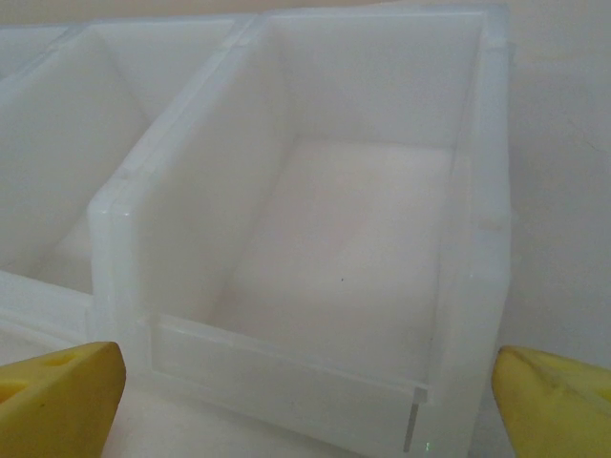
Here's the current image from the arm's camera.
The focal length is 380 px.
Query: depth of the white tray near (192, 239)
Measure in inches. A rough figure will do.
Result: 6
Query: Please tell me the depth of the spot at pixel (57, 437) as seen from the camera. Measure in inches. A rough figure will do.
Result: 3
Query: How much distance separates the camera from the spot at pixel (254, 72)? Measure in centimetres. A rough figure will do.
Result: 18
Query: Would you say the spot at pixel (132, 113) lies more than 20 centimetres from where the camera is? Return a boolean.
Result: true
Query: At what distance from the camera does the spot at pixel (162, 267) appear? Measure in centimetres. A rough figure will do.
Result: 14
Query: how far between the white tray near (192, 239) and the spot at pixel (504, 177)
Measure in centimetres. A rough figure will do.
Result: 11
